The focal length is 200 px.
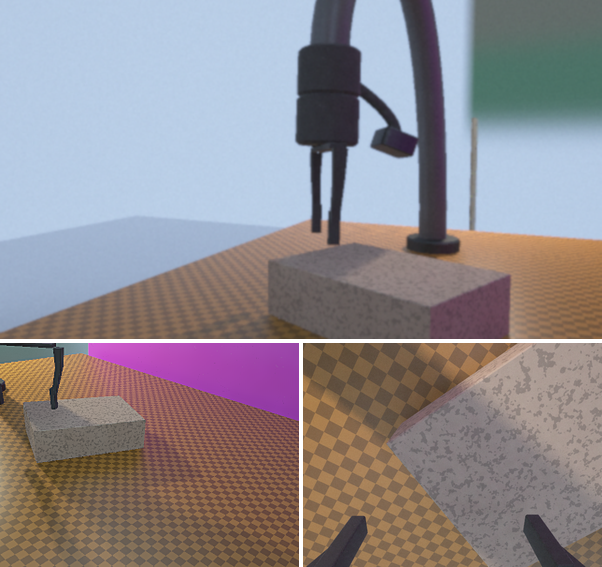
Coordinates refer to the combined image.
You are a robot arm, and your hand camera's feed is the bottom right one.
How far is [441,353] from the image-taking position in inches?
5.91

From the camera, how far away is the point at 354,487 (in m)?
0.183

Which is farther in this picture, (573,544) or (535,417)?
(573,544)

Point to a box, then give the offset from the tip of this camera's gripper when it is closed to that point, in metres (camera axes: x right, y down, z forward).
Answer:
(514, 449), offset (0.040, -0.044, 0.000)

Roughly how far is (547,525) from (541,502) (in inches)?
0.82

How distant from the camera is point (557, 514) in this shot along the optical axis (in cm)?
13.9

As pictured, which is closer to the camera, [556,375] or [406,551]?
[556,375]

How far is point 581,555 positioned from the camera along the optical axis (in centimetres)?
23.7

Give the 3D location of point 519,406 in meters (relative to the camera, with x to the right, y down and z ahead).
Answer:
(0.036, -0.026, 0.111)

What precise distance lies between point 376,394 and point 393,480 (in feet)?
0.247

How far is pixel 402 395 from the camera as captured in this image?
0.158 metres

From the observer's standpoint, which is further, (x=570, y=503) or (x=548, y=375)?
(x=570, y=503)

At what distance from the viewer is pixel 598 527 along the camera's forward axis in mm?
146

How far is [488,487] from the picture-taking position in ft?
0.417

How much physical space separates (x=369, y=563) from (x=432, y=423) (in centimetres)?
18.6

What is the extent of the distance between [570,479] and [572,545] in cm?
14.7

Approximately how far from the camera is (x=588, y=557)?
9.40 inches

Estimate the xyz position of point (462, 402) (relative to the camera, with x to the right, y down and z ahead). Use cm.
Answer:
(0.6, -2.8, 10.7)
